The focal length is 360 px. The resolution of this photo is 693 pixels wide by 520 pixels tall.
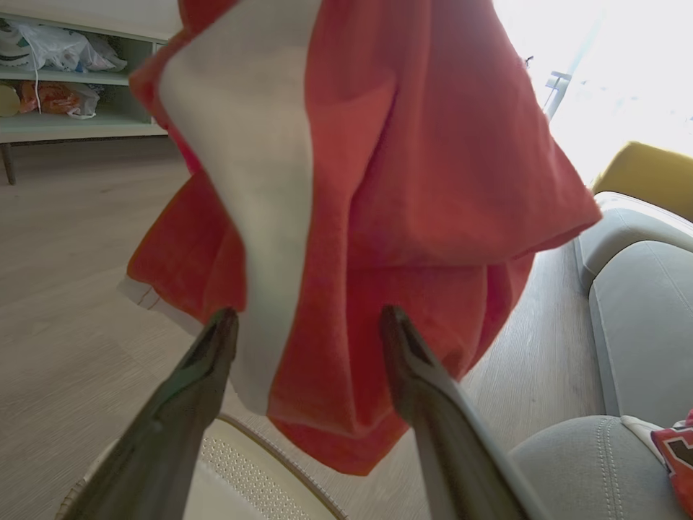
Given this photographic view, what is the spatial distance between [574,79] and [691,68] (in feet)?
2.62

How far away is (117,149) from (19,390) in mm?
1424

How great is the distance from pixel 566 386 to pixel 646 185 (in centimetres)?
204.9

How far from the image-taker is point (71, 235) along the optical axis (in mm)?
941

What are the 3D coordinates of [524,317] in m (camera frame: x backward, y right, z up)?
(-1.346, 0.626, -0.205)

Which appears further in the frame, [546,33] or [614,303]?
[546,33]

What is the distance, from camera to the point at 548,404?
973mm

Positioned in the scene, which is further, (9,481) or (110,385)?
(110,385)

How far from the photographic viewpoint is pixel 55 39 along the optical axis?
1.11m

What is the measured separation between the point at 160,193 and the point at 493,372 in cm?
130.2

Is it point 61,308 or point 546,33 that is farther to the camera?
point 546,33

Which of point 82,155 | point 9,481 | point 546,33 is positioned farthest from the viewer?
point 546,33

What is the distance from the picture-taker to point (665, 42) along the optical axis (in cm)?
304.8

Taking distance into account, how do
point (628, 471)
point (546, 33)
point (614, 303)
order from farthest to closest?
point (546, 33) → point (614, 303) → point (628, 471)

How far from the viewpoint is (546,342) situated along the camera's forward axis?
1.25 m

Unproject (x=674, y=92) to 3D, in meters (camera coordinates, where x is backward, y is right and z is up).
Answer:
(-3.100, 2.650, 1.364)

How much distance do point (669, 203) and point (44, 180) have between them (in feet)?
10.82

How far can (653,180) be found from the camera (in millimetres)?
2420

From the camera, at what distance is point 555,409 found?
96.8 centimetres

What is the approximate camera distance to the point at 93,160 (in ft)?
4.65

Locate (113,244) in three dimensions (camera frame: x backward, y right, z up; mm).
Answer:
(-972, -681, 45)

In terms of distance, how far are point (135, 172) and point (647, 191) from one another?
2976mm

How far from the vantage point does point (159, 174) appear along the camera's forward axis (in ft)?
4.90
